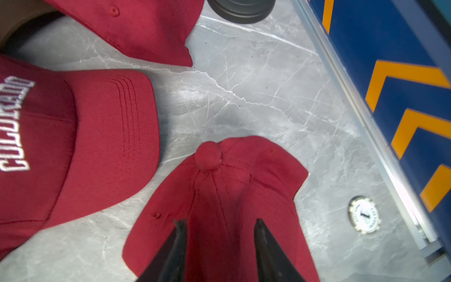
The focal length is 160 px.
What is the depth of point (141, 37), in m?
0.162
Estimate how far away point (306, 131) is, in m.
0.216
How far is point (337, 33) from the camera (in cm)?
30.1
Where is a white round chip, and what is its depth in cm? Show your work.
Pixel: (364, 215)
Edge pixels: (349, 219), (377, 210)
Apparent span = √((377 - 349)² + (219 - 210)²) = 29 px
Actual span ≈ 3.8 cm
Depth = focal length × actual span / apparent span = 160 × 3.8 / 29 = 21.0 cm
